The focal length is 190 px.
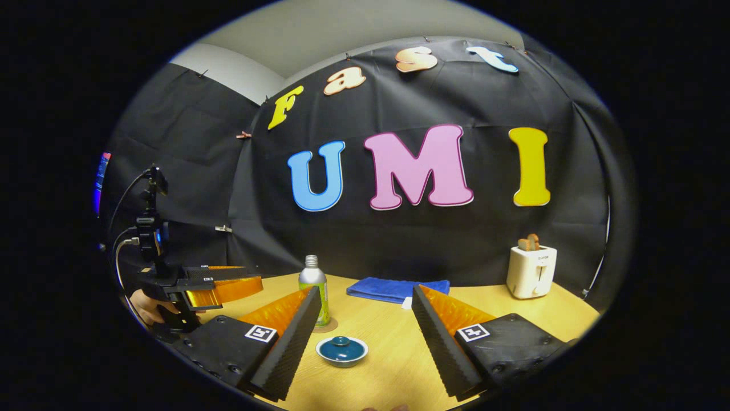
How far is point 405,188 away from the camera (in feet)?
2.041

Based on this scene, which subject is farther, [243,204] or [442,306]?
[243,204]

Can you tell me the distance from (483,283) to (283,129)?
1383 millimetres

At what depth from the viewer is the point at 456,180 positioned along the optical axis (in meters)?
0.539

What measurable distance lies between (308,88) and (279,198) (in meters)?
0.887

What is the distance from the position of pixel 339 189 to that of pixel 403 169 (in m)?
0.281

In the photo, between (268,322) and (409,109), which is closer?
(268,322)

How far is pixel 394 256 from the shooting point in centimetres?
66.1

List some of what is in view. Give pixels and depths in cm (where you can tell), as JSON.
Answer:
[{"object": "white toaster", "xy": [531, 270]}, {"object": "teacup", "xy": [341, 351]}, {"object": "blue cloth", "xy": [397, 289], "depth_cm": 57.2}]

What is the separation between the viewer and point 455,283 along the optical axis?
56.1 cm

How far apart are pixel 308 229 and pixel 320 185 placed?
0.240m

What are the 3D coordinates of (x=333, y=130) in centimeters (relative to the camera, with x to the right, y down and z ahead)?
(-15.9, -43.2, 78.4)

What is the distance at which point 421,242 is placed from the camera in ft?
1.999

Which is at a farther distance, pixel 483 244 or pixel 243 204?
pixel 243 204

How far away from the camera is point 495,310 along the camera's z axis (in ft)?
1.034

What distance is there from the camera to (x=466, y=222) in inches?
20.95

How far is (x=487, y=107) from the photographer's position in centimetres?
46.4

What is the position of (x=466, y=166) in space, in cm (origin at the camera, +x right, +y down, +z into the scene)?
(32.8, -16.3, 52.2)
